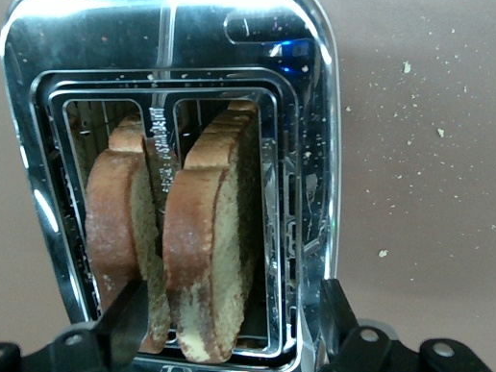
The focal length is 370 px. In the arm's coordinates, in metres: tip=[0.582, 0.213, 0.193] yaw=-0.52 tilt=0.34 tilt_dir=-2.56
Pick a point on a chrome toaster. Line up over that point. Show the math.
Chrome toaster: at (312, 110)
Spot straight below the gripper: (234, 293)
Error right in the picture ≈ 0.031 m
Error up in the picture ≈ 0.079 m
Picture right, in the arm's axes = (cos(yaw), sin(yaw)) = (cos(-0.52), sin(-0.52)) = (0.868, -0.497)
Picture up, in the arm's axes = (-sin(yaw), cos(yaw)) = (0.497, 0.868)
Move = error right × picture right + error up × picture up = 0.031 × (0.868, -0.497) + 0.079 × (0.497, 0.868) = (0.066, 0.053) m
New position = tip + move = (0.582, 0.213) + (0.066, 0.053) = (0.648, 0.266) m
Distance to move = √(0.066² + 0.053²) = 0.085 m
Already lined up (within 0.02 m)? 0.085 ≥ 0.02, so no
